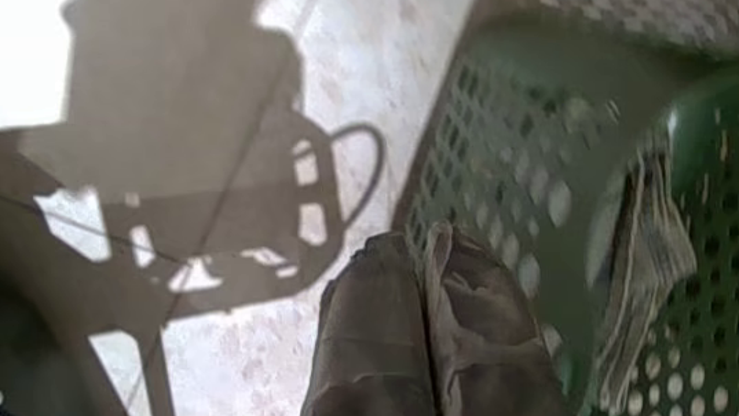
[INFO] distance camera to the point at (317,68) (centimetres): 65.8
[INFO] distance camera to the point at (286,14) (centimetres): 64.0
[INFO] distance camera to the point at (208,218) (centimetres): 67.9
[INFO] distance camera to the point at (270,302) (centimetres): 71.4
